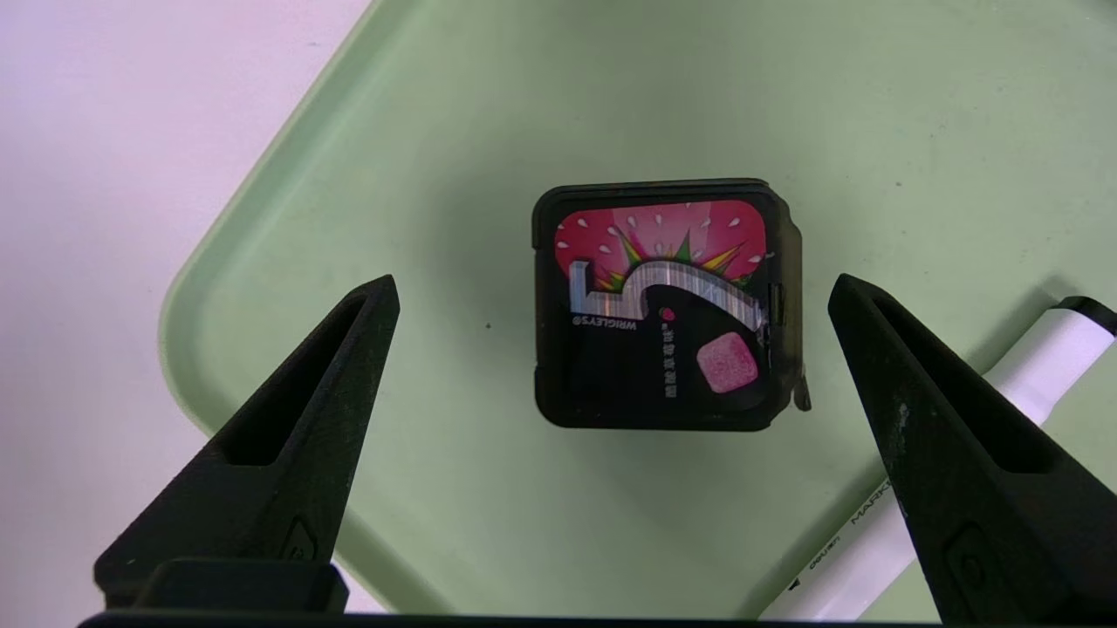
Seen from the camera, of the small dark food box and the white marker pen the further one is the white marker pen.
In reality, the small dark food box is 4 cm wide.
